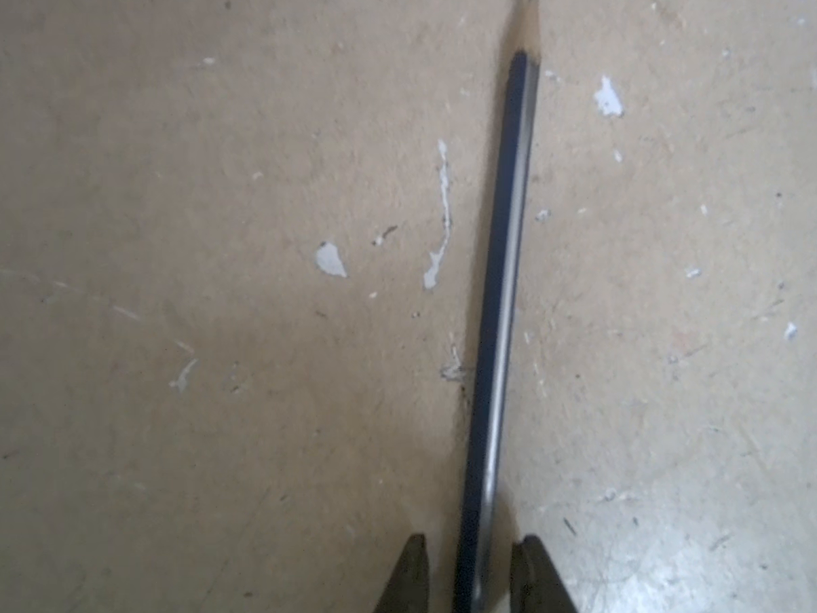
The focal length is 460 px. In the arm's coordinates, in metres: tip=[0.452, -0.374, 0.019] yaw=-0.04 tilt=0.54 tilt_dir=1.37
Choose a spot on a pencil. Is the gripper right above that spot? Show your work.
Pencil: at (524, 66)
Spot straight below the gripper: (473, 560)
Error right in the image: about 0.011 m
Error up in the image: about 0.101 m
Image right, in the arm's axes = (cos(yaw), sin(yaw)) = (cos(-0.04), sin(-0.04)) = (0.999, -0.040)
Image up, in the arm's axes = (-sin(yaw), cos(yaw)) = (0.040, 0.999)
Move = error right * image right + error up * image up = 0.011 * (0.999, -0.040) + 0.101 * (0.040, 0.999) = (0.015, 0.100) m
Target = tip + move = (0.452, -0.374) + (0.015, 0.100) = (0.467, -0.274) m
Length of the move = sqrt(0.015^2 + 0.100^2) = 0.101 m
Lined up (within 0.02 m)? 0.101 >= 0.02, so no
